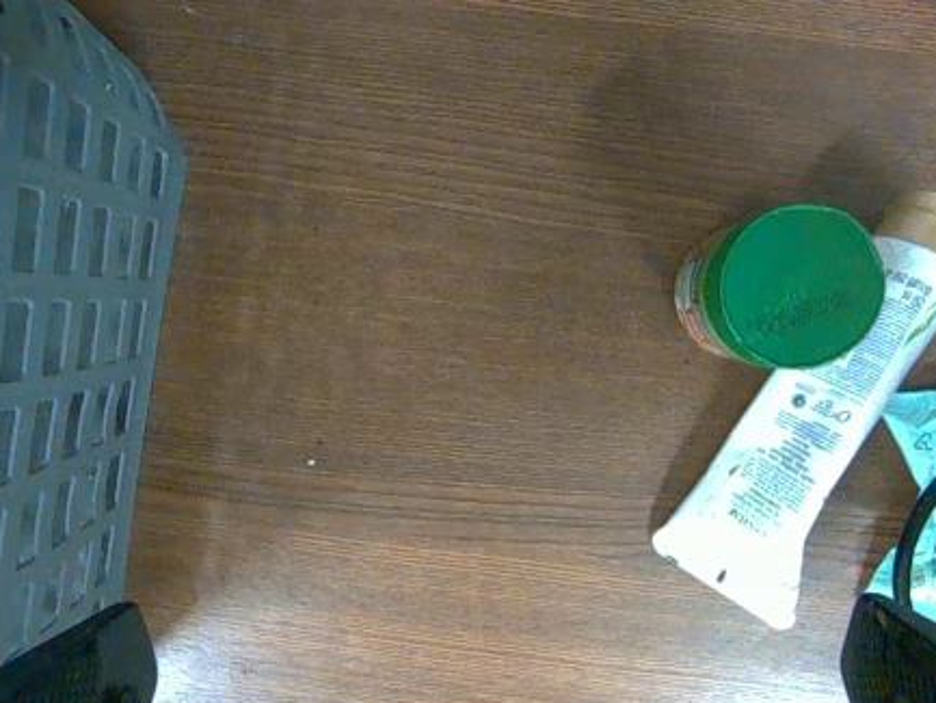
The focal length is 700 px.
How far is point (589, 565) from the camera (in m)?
0.376
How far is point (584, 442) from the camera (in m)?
0.369
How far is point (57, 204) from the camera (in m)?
0.238
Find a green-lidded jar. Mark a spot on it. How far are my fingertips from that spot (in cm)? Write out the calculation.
Where the fingertips would meet: pixel (498, 639), depth ~ 9.5 cm
Green-lidded jar: pixel (783, 280), depth ~ 27.6 cm
Forward = object depth - fingertip depth = 27.6 - 9.5 = 18.1 cm
Right of the fingertips ~ 11.1 cm
Down from the fingertips ~ -7.8 cm
Total distance = sqrt(forward**2 + right**2 + down**2) = sqrt(18.1**2 + 11.1**2 + (-7.8)**2) = 22.6 cm
